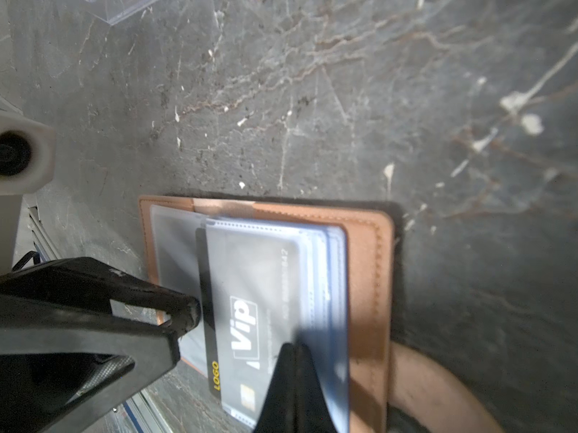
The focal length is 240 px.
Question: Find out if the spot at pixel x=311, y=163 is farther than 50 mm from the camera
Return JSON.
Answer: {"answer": true}

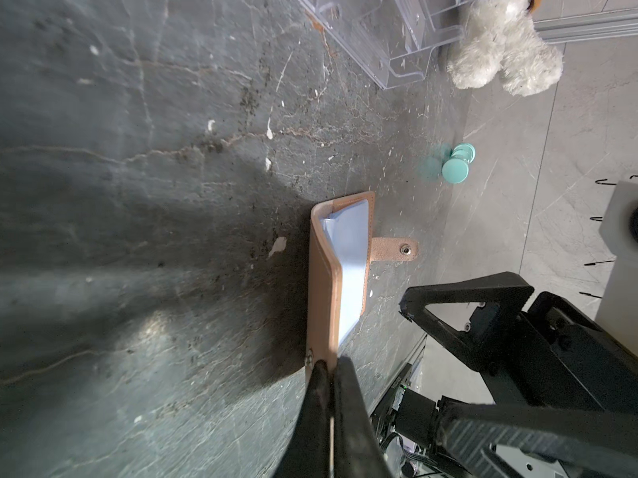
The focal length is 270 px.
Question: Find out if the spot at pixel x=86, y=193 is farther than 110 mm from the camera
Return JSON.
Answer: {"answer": false}

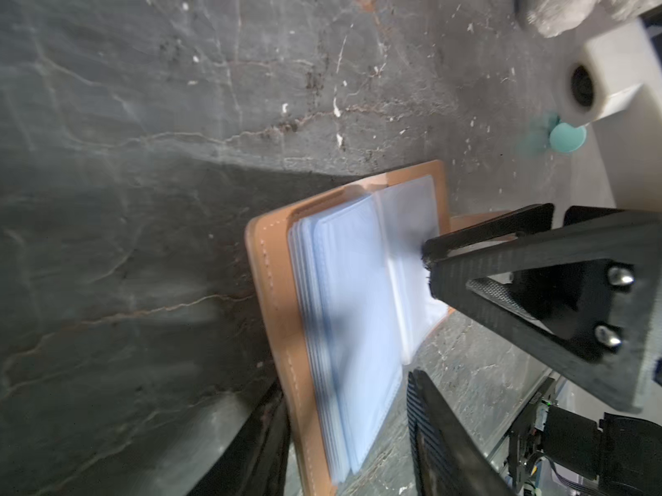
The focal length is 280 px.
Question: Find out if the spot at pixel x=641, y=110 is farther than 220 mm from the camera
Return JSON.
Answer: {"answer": false}

